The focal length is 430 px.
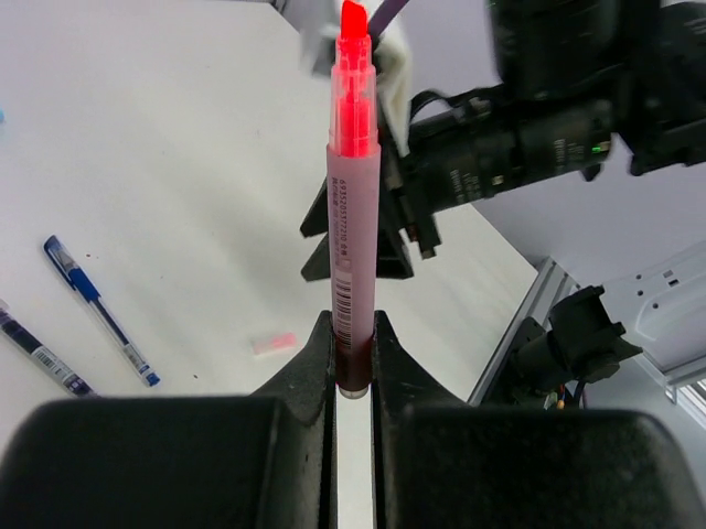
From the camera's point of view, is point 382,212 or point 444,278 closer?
point 382,212

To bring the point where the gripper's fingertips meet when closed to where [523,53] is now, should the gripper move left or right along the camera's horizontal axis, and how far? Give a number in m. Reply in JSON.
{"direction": "right", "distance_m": 0.077}

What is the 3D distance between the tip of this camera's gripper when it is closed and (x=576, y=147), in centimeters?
16.4

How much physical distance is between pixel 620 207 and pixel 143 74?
0.723 metres

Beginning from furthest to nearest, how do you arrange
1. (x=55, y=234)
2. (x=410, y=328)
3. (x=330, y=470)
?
(x=410, y=328) > (x=55, y=234) > (x=330, y=470)

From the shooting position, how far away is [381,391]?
8.2 centimetres

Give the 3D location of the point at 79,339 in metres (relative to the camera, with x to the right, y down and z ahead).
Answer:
(-0.209, 0.055, 0.320)

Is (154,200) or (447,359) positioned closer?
(154,200)

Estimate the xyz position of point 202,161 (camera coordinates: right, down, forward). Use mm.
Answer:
(-178, -119, 487)

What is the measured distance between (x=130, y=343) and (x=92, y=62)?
0.354m

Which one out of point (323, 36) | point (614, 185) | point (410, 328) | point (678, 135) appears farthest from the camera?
point (614, 185)

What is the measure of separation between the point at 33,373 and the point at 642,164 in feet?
1.319

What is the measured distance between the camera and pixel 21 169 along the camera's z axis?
14.64 inches

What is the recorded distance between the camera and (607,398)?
0.632 m

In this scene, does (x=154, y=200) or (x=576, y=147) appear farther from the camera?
(x=154, y=200)

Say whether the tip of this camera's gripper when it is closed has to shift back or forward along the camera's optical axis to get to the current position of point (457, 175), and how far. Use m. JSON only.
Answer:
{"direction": "forward", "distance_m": 0.092}

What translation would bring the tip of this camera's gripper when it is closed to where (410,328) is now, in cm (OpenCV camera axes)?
(6.2, 5.5, 35.5)

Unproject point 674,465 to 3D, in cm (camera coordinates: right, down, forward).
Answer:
(2.3, 1.5, 3.2)

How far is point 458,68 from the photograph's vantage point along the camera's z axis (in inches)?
29.22

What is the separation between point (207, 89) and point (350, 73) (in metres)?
0.568

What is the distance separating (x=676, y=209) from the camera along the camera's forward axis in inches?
25.90

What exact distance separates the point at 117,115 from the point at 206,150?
0.316 ft

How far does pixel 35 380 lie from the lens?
0.957ft

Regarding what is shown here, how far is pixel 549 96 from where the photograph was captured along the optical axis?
212 mm

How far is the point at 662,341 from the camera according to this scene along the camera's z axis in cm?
74.2

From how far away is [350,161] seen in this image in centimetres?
8.1

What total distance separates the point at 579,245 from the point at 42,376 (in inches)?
30.43
